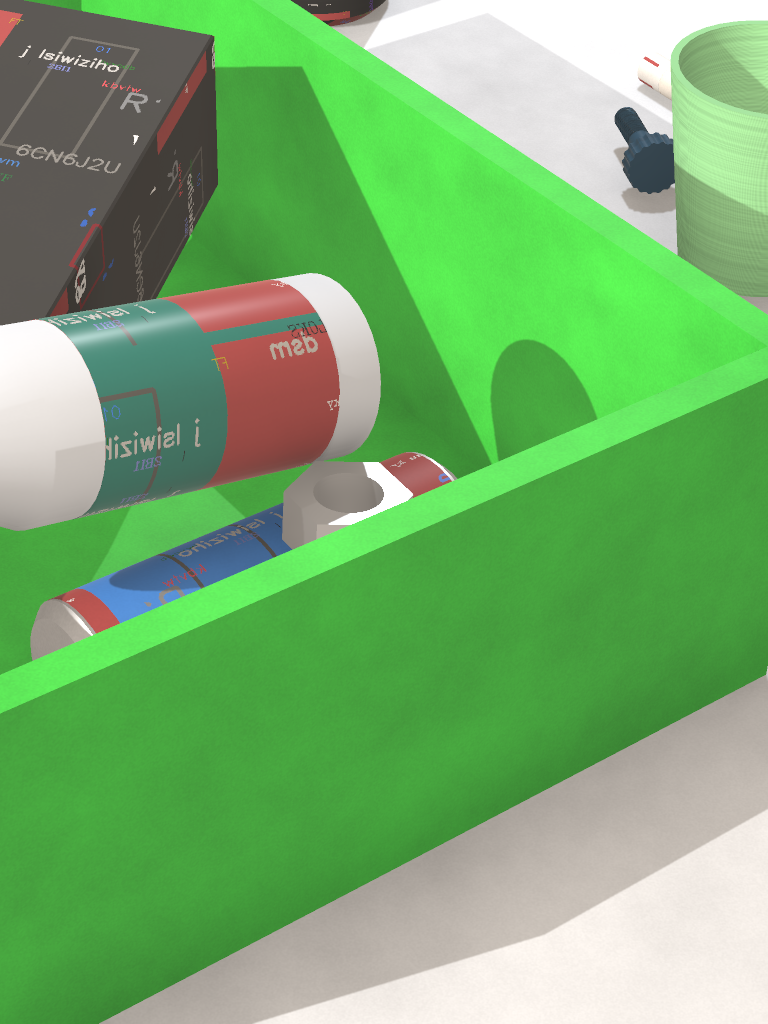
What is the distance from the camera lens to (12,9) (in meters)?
0.764

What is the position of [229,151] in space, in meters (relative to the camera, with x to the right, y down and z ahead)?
(-0.057, -0.133, 0.847)

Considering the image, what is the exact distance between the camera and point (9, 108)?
2.379 ft

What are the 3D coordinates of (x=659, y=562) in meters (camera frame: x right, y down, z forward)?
(0.077, 0.014, 0.641)

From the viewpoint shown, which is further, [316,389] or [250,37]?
[250,37]

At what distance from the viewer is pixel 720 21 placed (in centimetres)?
106.7

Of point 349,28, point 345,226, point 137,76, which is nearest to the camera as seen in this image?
point 137,76

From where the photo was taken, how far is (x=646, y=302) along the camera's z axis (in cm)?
67.5

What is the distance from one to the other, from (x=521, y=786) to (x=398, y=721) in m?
0.068

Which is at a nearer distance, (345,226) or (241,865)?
(241,865)

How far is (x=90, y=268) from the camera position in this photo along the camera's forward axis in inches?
26.92

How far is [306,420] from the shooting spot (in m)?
0.645

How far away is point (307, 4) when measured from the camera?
3.397 ft

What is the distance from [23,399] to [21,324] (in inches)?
1.16

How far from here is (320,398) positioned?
64.5cm

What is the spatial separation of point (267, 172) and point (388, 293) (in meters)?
0.075

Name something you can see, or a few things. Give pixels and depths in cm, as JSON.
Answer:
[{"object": "bolt", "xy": [645, 154], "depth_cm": 92.7}]

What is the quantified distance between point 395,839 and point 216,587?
0.120m
